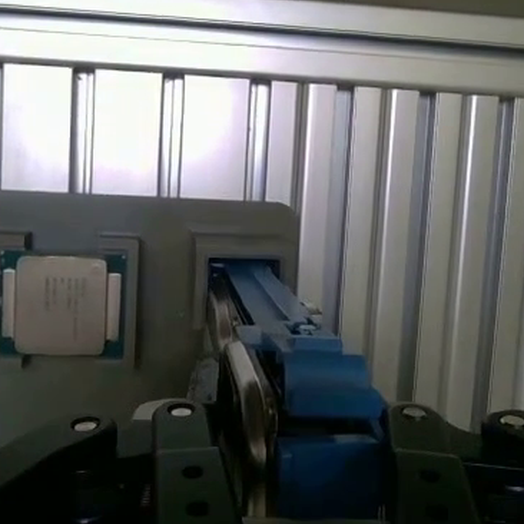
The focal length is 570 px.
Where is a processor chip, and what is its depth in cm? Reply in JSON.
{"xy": [60, 291], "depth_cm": 23.6}
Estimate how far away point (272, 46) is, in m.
0.258
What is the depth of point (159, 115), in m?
0.254
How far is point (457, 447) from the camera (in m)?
0.104
